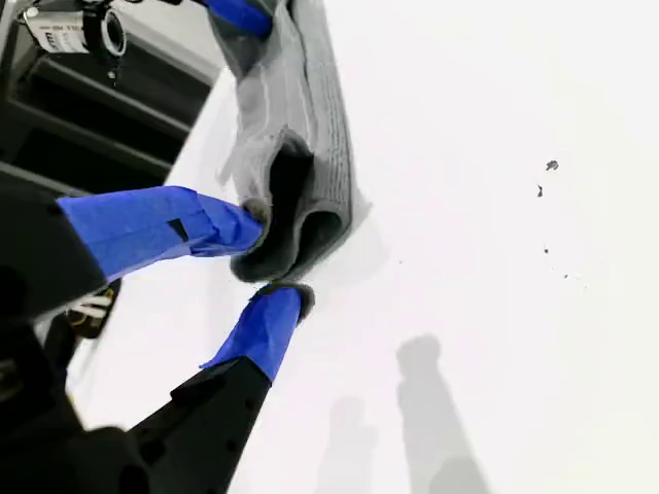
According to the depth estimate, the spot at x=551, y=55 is 169 mm from the camera.
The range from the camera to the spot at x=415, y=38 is 246 mm.
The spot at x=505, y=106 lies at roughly 180 mm from the camera.
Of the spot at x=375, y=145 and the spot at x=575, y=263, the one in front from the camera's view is the spot at x=575, y=263.
